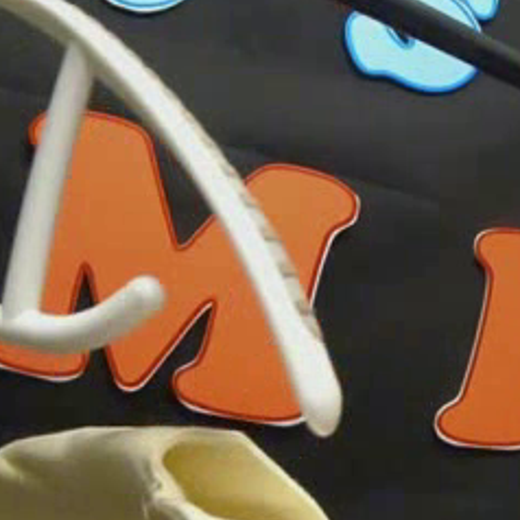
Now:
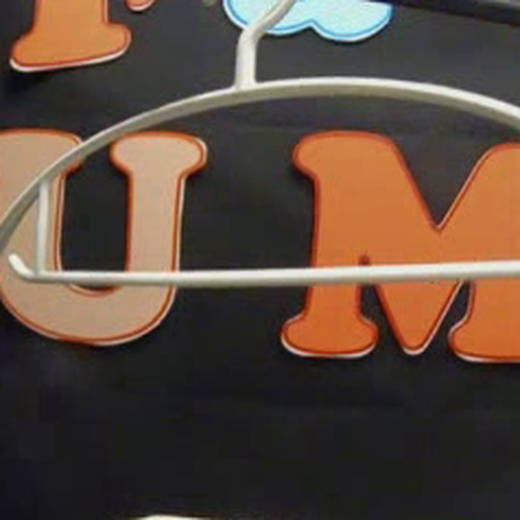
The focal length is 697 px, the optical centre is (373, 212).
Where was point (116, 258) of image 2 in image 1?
out of view
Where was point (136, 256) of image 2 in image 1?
out of view
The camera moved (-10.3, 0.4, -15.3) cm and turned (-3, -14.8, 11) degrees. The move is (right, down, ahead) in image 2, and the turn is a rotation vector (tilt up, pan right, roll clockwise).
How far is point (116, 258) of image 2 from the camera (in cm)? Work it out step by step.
Match in image 1: out of view, so can't triangulate
Depth by eye ≈ 94.8 cm
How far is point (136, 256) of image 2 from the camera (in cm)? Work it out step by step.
Match in image 1: out of view, so can't triangulate
Depth by eye ≈ 94.1 cm
